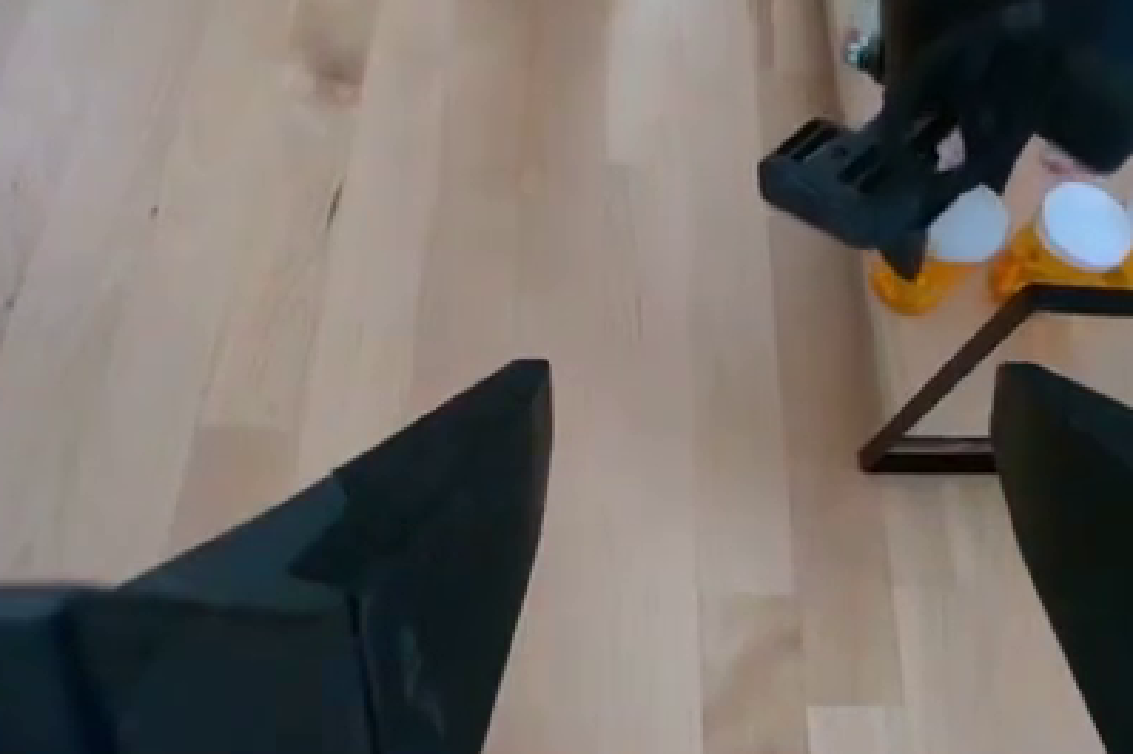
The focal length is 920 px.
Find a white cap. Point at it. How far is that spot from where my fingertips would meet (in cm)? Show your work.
Where the fingertips would meet: pixel (773, 413), depth ~ 10.9 cm
White cap: pixel (1088, 229), depth ~ 42.9 cm
Ahead = object depth - fingertip depth = 42.9 - 10.9 = 32.0 cm
Right of the fingertips ~ 17.9 cm
Down from the fingertips ~ -3.1 cm
Straight-line distance = sqrt(ahead**2 + right**2 + down**2) = sqrt(32.0**2 + 17.9**2 + (-3.1)**2) = 36.8 cm
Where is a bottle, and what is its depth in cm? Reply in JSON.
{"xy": [966, 234], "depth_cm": 41.0}
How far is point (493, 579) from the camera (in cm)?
8.4
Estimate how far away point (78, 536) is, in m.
0.397
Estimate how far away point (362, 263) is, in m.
0.482
